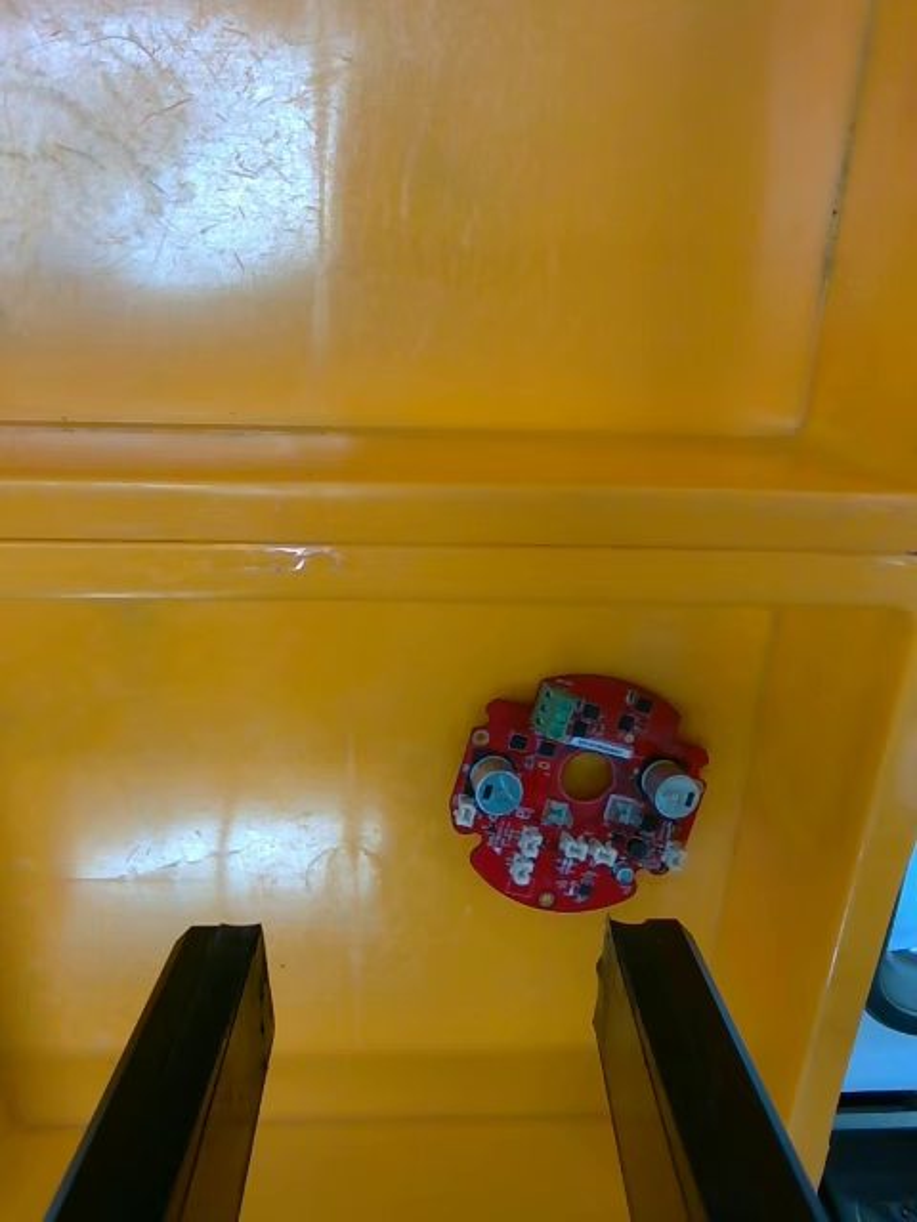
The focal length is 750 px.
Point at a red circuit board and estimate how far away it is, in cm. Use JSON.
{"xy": [514, 783], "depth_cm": 25.2}
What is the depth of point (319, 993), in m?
0.309
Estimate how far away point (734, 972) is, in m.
0.292
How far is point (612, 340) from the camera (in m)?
0.230
